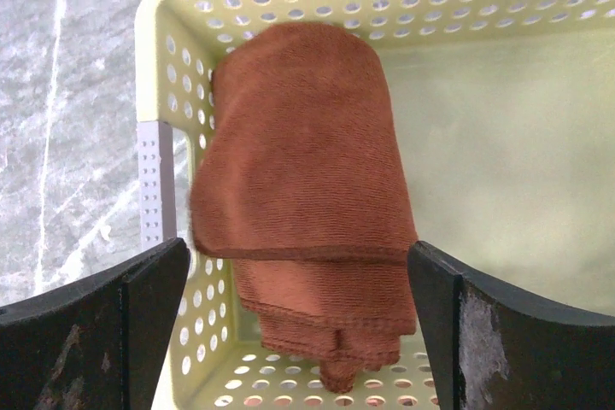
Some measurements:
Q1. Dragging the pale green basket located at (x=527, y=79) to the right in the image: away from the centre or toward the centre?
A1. away from the centre

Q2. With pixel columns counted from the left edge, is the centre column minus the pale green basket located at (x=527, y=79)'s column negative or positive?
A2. negative

